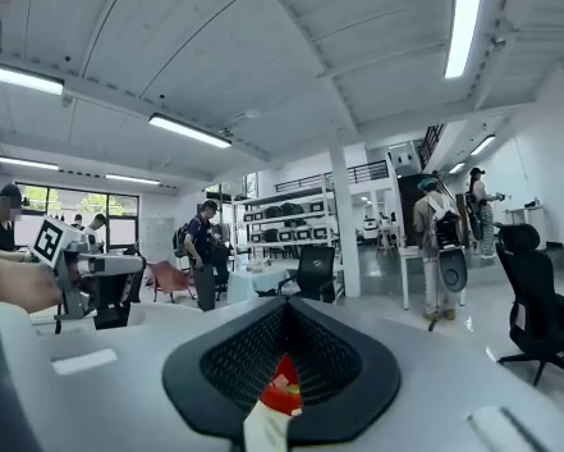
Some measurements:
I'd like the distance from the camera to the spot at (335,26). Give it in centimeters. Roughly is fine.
115 cm.
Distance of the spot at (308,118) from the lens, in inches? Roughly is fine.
108 in.
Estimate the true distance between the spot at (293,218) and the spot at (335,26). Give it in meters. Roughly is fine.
2.70 m.
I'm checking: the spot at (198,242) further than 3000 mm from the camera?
Nope.
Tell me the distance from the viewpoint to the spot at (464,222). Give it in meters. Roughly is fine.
3.43 m.
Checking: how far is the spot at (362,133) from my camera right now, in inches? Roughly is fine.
117 in.
